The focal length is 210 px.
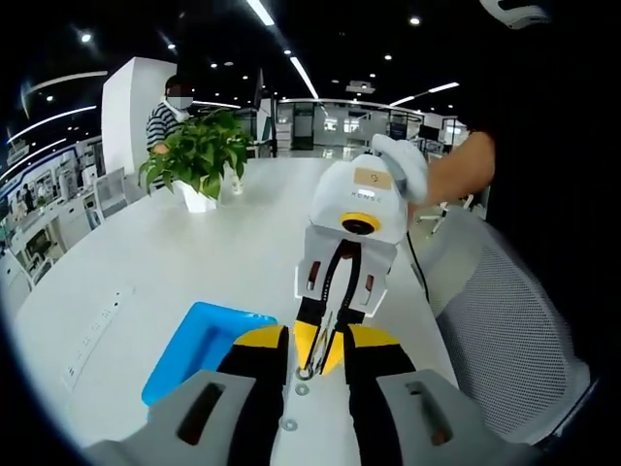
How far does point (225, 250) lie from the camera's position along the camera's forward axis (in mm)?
440

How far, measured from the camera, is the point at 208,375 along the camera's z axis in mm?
55

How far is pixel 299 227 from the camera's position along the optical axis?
550mm

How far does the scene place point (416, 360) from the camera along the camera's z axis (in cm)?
21.3

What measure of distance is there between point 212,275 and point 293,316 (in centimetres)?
18.8

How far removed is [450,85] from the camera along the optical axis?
114.90 inches

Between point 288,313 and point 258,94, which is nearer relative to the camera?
point 288,313

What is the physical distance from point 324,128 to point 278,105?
5.154 ft

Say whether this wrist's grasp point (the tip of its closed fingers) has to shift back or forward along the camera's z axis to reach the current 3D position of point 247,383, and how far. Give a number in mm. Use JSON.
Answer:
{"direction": "back", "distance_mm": 61}

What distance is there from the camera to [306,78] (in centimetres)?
398.9

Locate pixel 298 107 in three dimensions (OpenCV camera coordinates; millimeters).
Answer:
(-467, -3709, 5216)

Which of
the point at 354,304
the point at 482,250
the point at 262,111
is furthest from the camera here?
the point at 262,111

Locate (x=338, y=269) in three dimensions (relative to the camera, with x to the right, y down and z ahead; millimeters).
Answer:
(47, 71, 396)

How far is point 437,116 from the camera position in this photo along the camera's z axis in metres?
4.707

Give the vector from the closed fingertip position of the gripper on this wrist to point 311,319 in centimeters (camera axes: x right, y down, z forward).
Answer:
(-0.5, 1.5, 4.7)

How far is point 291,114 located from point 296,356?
6.293 metres

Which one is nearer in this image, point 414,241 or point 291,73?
point 414,241

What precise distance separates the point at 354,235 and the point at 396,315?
20.1 cm

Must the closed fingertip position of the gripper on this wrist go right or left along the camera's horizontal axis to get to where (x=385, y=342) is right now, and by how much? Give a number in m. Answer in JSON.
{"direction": "right", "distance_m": 0.029}

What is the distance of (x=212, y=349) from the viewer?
22.2 centimetres

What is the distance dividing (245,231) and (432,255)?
452mm

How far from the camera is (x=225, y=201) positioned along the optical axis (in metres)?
0.727

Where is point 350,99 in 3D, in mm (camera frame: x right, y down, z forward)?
(1068, -3902, 5001)

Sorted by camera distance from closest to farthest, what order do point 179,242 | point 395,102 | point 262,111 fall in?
point 179,242
point 262,111
point 395,102

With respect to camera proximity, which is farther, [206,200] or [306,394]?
[206,200]

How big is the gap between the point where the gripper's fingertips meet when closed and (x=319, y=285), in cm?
5.8

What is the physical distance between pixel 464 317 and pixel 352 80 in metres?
5.627
